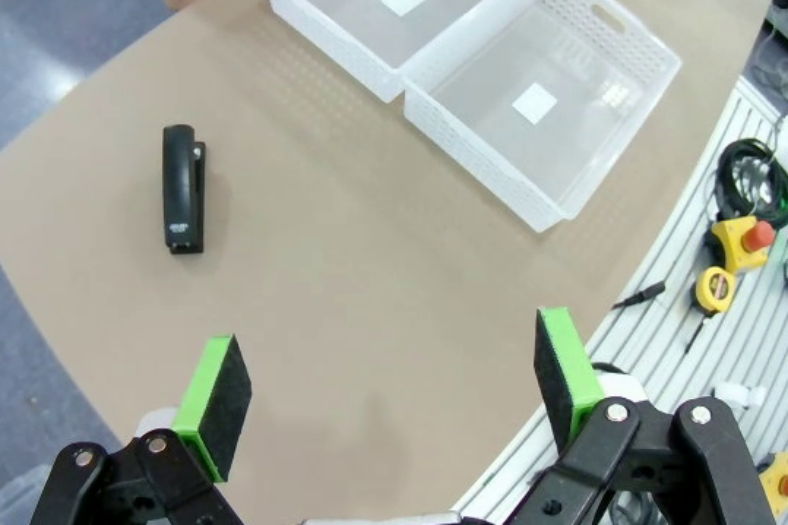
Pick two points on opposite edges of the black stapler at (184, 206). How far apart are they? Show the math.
Physical span ≈ 12.1 cm
Opposite edges: (184, 125), (184, 253)
Span in pixels = 253 − 125 = 128 px
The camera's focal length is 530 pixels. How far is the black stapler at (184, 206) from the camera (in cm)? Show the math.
Depth = focal length × physical span / span in pixels = 530 × 12.1 / 128 = 50.1 cm
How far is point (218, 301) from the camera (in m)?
0.478
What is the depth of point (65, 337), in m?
0.451
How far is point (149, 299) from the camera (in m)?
0.474
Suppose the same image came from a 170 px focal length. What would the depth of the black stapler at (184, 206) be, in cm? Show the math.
Depth = focal length × physical span / span in pixels = 170 × 12.1 / 128 = 16.1 cm
